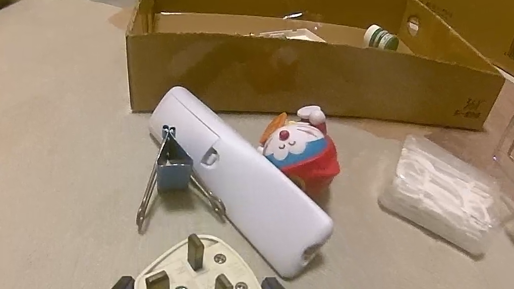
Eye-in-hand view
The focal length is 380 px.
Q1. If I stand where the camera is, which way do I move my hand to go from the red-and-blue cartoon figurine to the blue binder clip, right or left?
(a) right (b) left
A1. (b) left

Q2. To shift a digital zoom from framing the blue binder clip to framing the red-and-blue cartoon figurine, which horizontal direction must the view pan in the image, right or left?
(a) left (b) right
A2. (b) right

